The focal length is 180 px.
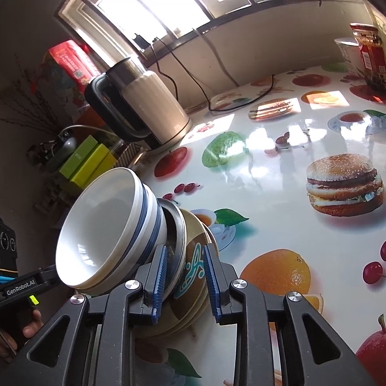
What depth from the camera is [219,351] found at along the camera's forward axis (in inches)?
4.32

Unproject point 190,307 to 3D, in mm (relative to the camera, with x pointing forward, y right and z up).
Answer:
(121, -1, -88)

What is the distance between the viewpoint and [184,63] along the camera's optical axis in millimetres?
488

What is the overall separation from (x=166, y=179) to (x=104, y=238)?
192 mm

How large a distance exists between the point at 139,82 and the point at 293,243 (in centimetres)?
39.0

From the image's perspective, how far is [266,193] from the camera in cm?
19.3

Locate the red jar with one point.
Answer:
(372,53)

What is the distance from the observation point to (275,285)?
5.00 inches

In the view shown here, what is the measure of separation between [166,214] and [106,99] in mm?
281

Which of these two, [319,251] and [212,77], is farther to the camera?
[212,77]

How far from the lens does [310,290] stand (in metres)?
0.107

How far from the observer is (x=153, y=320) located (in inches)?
2.40

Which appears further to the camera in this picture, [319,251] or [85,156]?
[85,156]

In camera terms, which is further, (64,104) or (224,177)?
(64,104)

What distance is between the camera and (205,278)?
0.427 ft

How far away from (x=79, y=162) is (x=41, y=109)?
550mm

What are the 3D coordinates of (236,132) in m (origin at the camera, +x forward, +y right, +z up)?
(0.308, 0.078, 0.110)

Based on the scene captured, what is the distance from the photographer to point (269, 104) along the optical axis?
313 mm
